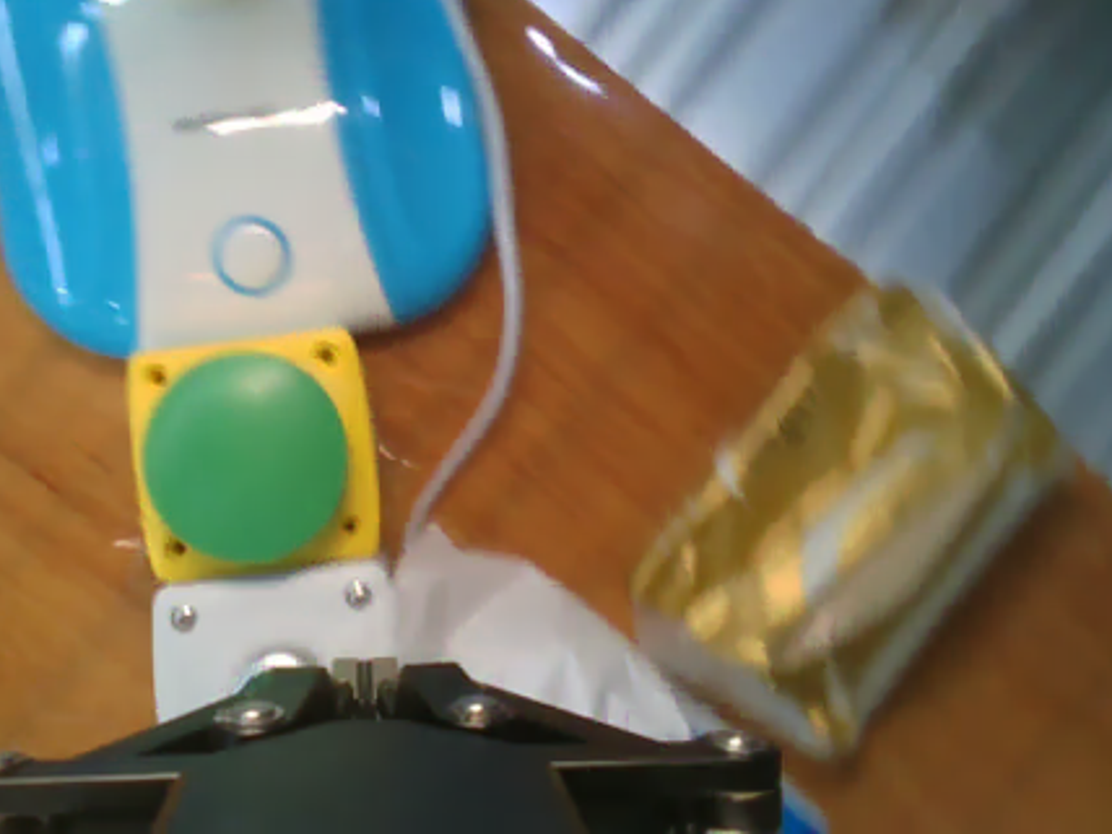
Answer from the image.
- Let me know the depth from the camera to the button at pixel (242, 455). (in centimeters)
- It's roughly 34.0 centimetres from the lens.
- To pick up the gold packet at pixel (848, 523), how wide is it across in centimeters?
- I'd estimate 9.3 centimetres.
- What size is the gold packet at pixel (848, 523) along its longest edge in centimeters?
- It comes to about 14.9 centimetres.
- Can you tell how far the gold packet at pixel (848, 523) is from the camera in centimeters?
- Looks like 37.9 centimetres.
